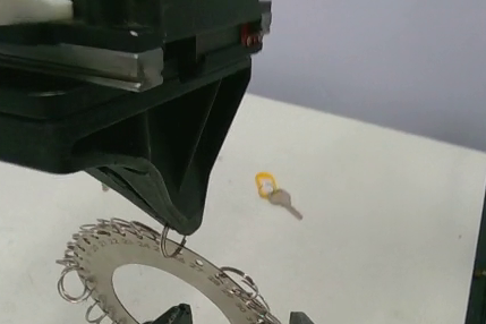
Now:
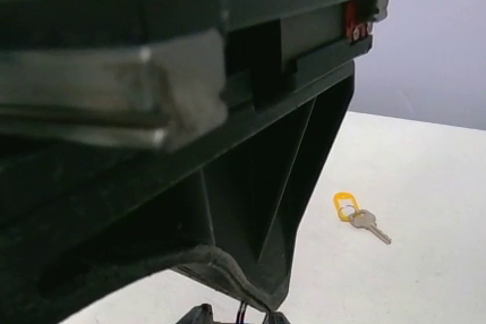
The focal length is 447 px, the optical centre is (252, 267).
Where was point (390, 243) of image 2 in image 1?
[301, 218]
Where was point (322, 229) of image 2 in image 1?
[244, 202]
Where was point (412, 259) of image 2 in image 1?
[319, 233]
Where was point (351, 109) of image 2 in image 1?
[276, 97]
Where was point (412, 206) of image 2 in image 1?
[322, 188]
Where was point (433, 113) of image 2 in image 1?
[347, 108]
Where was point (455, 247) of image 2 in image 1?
[355, 225]
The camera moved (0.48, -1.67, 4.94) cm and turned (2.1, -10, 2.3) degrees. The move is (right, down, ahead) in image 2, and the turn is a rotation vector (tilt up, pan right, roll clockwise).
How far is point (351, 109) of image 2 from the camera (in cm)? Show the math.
Same point in image 1: (276, 97)
Lens distortion: small
With the camera's turn undone = (276, 97) rotated by (-2.1, 10, -2.3) degrees = (348, 109)
Shift in x = 348 - 351 = -3 px, too small to triangulate
Estimated depth: about 66.5 cm
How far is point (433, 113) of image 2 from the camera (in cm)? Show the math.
Same point in image 1: (347, 108)
Lens distortion: small
With the camera's turn undone = (347, 108) rotated by (-2.1, 10, -2.3) degrees = (424, 113)
Shift in x = 424 - 433 = -9 px, too small to triangulate
Estimated depth: about 61.2 cm
